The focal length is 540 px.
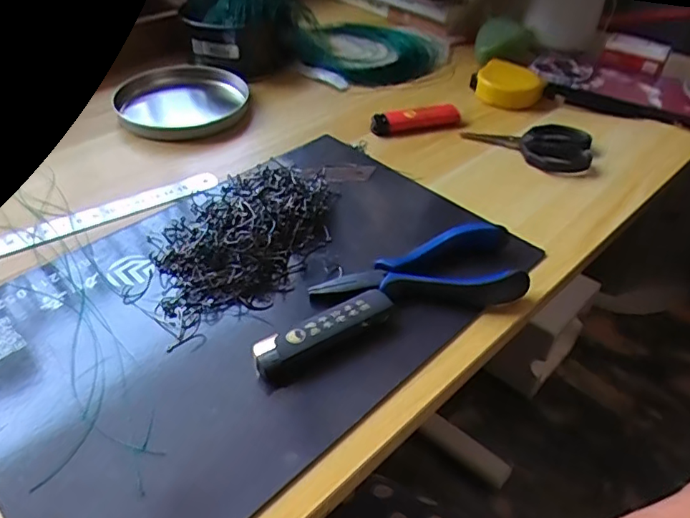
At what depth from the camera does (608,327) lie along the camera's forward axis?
53.69 inches

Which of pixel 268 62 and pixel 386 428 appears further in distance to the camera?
pixel 268 62

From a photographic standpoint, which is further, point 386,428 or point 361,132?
point 361,132

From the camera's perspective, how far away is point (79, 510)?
216 millimetres

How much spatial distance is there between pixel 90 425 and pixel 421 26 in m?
0.536

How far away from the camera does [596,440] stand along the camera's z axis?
118.5 cm

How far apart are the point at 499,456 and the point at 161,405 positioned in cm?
99.4

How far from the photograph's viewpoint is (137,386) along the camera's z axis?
10.30 inches

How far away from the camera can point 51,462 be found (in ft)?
0.759

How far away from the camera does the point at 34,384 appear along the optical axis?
26.0cm

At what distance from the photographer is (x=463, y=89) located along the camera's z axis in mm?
506

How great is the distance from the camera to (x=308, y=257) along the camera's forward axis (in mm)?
330

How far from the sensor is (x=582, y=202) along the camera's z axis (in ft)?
1.338

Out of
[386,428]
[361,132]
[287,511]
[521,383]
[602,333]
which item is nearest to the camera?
[287,511]

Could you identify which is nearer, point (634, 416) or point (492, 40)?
point (492, 40)

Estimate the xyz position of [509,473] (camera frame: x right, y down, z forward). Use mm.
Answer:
(328, 428, 1074)

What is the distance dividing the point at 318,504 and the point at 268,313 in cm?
10.6

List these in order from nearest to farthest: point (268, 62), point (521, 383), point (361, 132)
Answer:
point (361, 132) < point (268, 62) < point (521, 383)

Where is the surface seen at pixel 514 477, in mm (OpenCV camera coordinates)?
(337, 435, 1075)

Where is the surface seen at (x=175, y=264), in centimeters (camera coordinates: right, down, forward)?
(-9.8, 0.3, 31.2)

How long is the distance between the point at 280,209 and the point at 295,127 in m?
0.148

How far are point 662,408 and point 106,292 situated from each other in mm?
1347

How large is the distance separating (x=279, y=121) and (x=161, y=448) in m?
0.305
